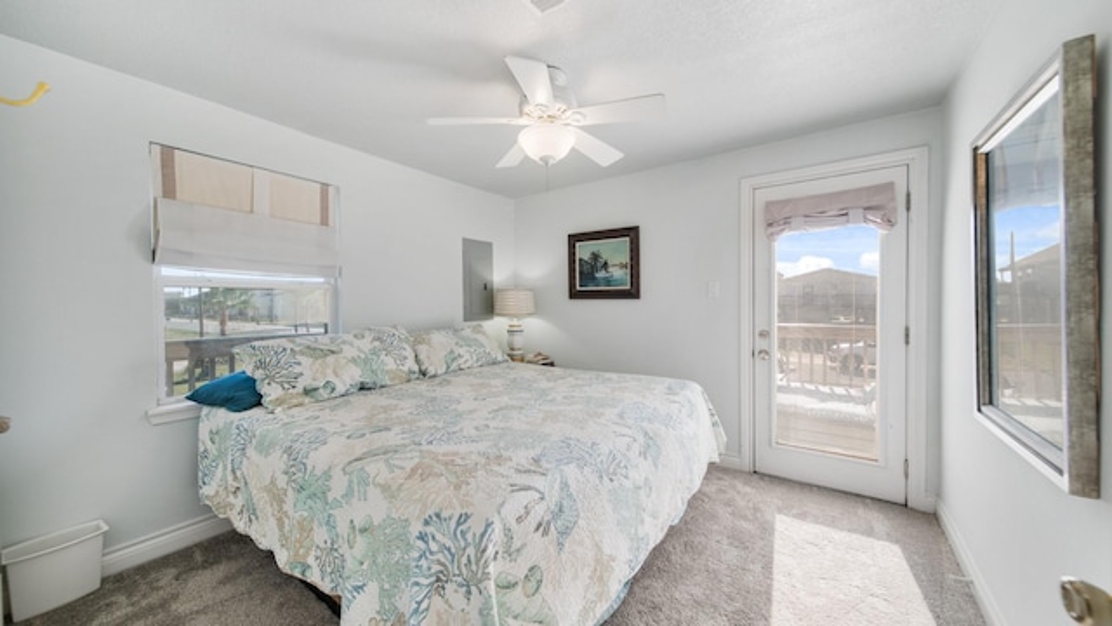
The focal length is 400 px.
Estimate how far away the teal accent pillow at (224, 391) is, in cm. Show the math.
Opposite edges: (188, 400), (254, 378)
Actual span ~ 34.7 cm
Span in the image = sqrt((254 - 188)**2 + (400 - 378)**2) = 70 px
Distance from the camera = focal length * actual span / span in the image = 400 * 34.7 / 70 = 198.3 cm
